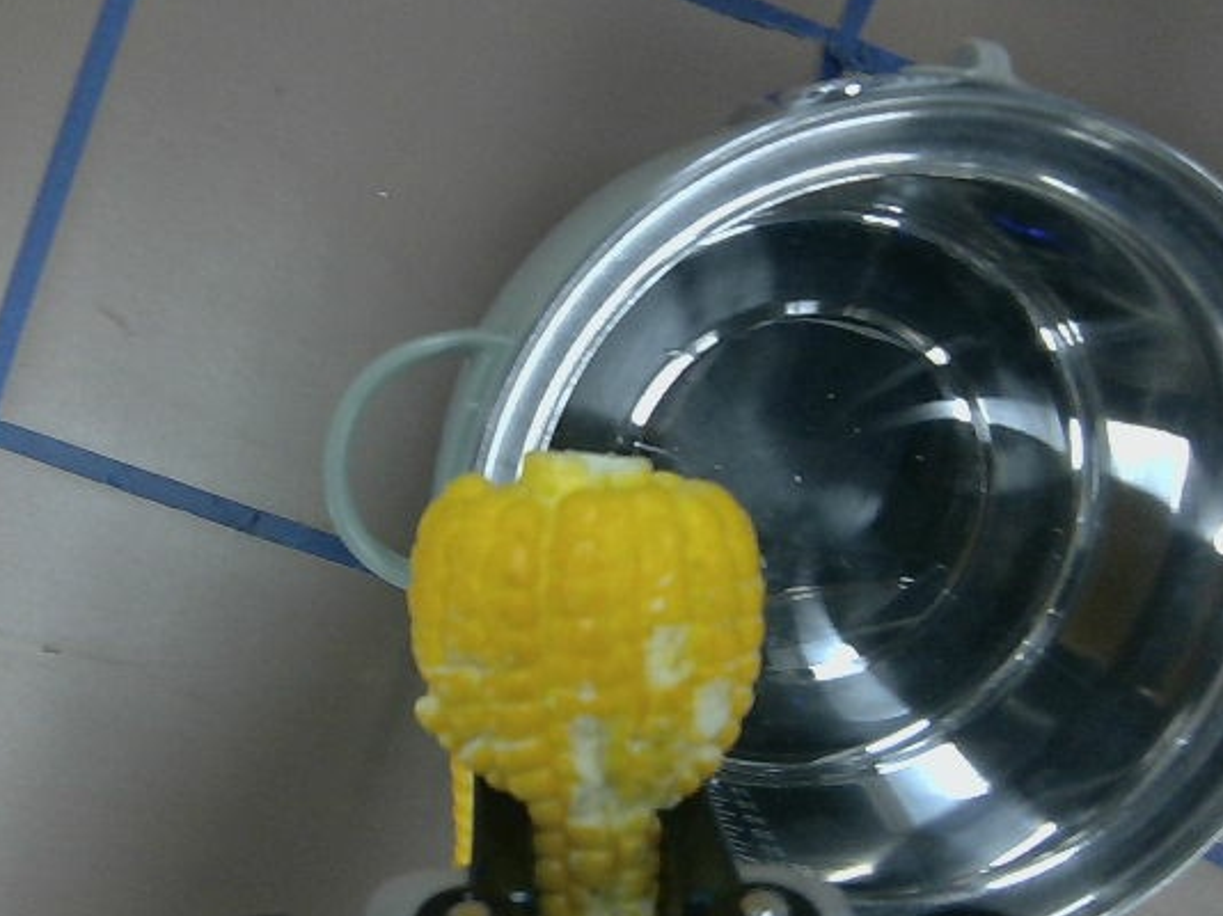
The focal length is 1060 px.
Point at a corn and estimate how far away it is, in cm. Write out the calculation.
Location: (589, 594)
Edge pixels: (420, 721), (740, 721)
Span in pixels = 740 - 420 = 320 px
Physical span ~ 4.1 cm
Depth = focal length * physical span / span in pixels = 1060 * 4.1 / 320 = 13.6 cm
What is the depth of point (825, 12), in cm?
37.9
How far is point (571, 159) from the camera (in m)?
0.383
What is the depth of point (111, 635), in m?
0.402
